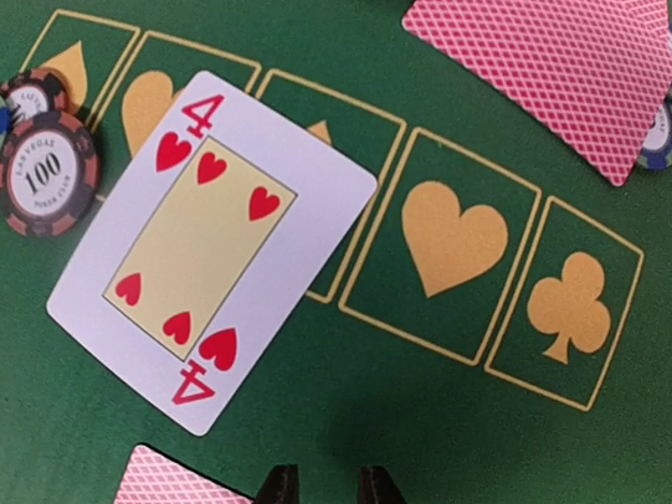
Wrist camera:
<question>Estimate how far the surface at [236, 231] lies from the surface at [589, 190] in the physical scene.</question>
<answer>around 10.8 cm</answer>
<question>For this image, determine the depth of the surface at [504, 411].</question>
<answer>around 11.1 cm</answer>
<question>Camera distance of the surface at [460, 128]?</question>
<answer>around 11.5 cm</answer>
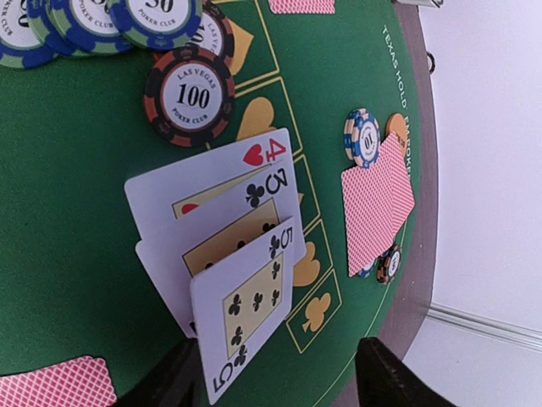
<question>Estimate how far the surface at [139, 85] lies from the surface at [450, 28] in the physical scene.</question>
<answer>around 40.9 cm</answer>
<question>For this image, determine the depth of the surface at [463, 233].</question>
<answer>around 45.0 cm</answer>
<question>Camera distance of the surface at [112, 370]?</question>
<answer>around 9.5 cm</answer>
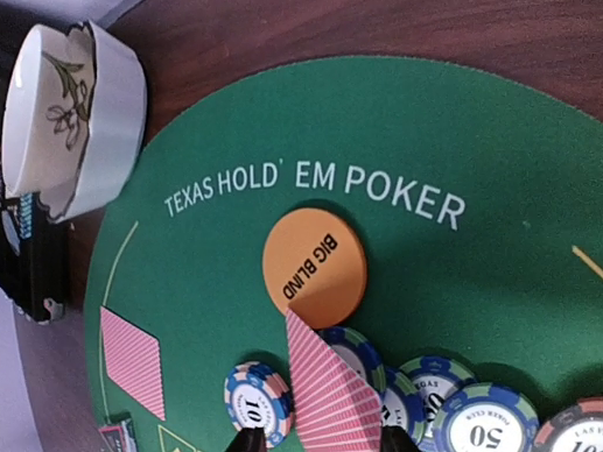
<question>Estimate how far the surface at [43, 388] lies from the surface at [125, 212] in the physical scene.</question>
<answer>around 41.7 cm</answer>
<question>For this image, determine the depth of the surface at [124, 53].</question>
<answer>around 22.1 cm</answer>
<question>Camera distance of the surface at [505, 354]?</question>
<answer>around 11.4 cm</answer>
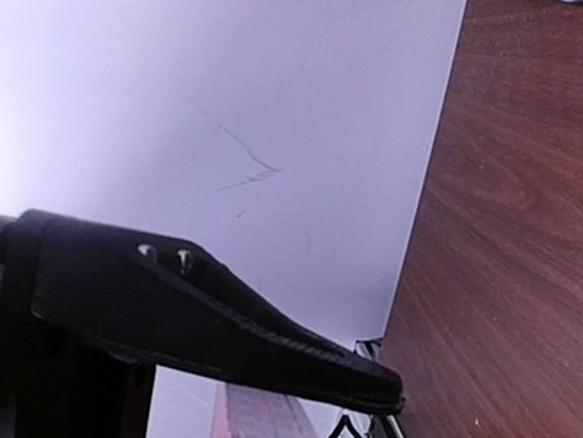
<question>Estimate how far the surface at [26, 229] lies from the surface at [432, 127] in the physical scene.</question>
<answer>around 47.3 cm</answer>
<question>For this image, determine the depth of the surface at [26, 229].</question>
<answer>around 9.2 cm</answer>
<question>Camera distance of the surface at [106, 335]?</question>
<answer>around 9.0 cm</answer>
